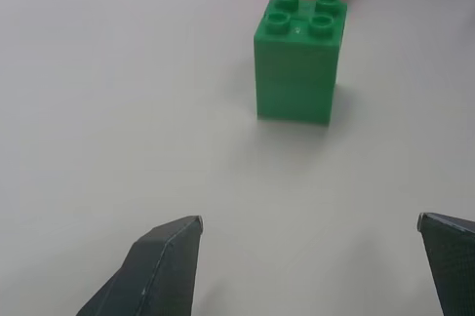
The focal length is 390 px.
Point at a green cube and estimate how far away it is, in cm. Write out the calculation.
Position in the image: (298, 36)
Endpoints: (255, 49), (338, 60)
Apparent span = √((338 - 255)² + (60 - 49)²) = 84 px
True span ≈ 3.0 cm
Distance from the camera = focal length × true span / apparent span = 390 × 3.0 / 84 = 13.9 cm
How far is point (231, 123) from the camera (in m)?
0.163
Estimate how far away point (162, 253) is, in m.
0.072
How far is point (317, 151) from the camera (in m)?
0.150
